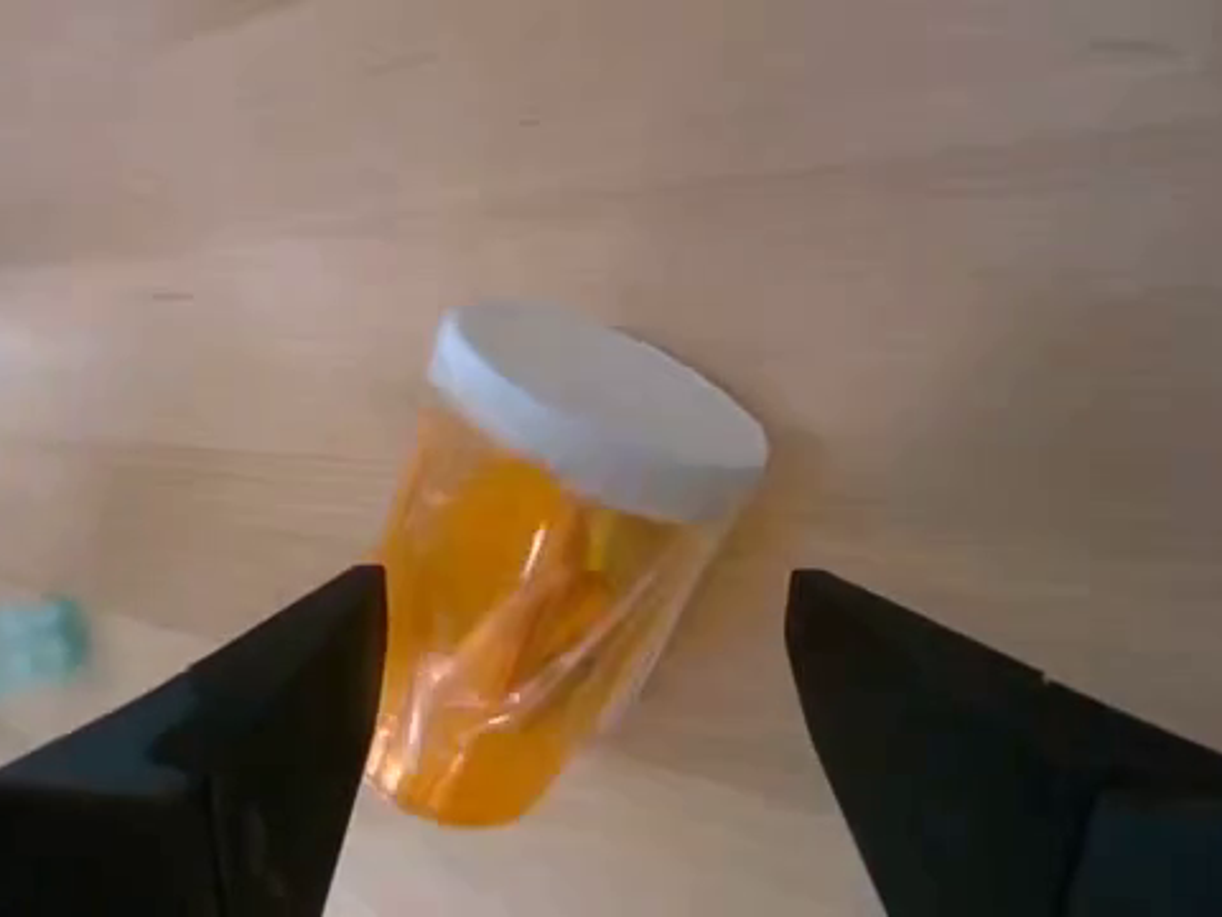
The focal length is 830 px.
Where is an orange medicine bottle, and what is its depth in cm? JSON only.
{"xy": [558, 599], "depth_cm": 11.1}
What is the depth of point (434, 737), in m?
0.115
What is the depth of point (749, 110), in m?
0.121
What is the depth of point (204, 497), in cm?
19.3
